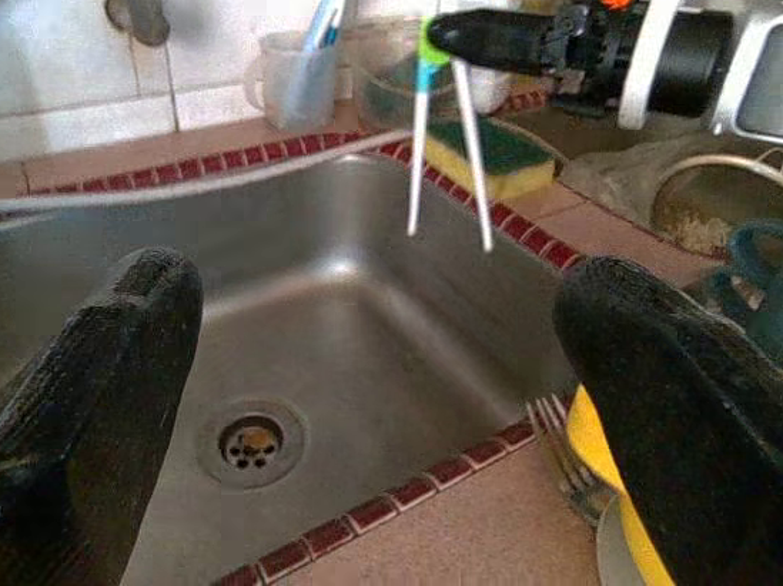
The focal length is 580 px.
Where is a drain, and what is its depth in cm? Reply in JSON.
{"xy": [251, 442], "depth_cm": 44.8}
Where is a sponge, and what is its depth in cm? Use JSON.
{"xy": [517, 166], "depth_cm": 44.3}
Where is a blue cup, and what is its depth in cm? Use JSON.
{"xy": [768, 325], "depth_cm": 23.9}
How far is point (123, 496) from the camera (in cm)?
6.9
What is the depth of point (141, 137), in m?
0.513
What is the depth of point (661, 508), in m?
0.074
